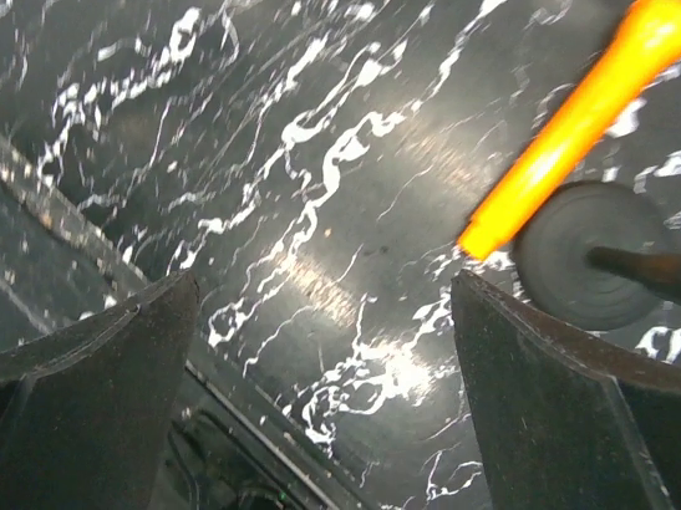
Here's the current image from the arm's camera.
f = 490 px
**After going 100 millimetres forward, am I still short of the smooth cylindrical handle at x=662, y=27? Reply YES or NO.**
YES.

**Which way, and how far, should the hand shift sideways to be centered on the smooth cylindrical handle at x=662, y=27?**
Right 0.216 metres.

